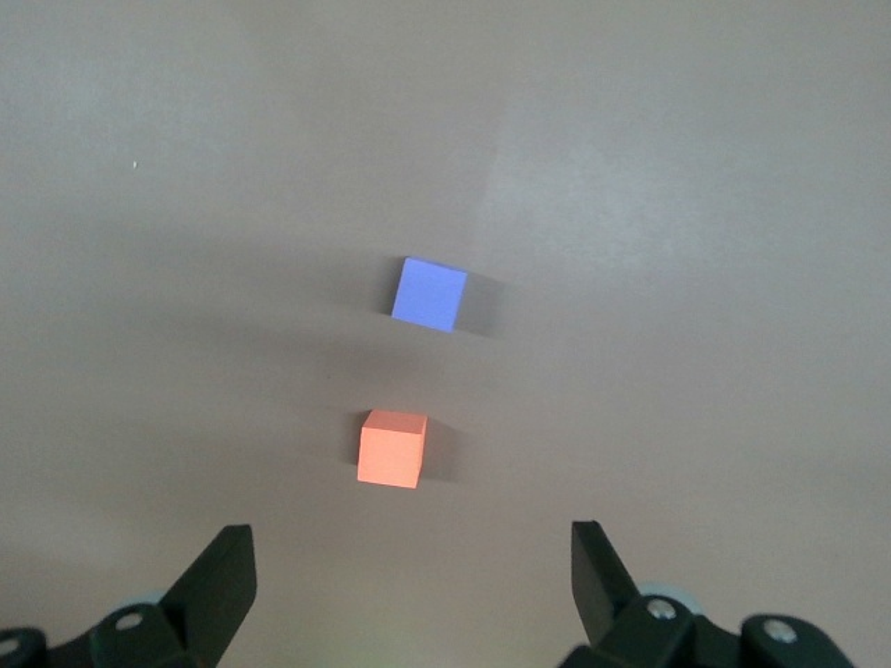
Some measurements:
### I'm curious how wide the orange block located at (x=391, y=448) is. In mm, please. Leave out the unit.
69

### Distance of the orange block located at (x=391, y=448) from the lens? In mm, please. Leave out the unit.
556

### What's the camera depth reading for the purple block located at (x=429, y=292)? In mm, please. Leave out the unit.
524

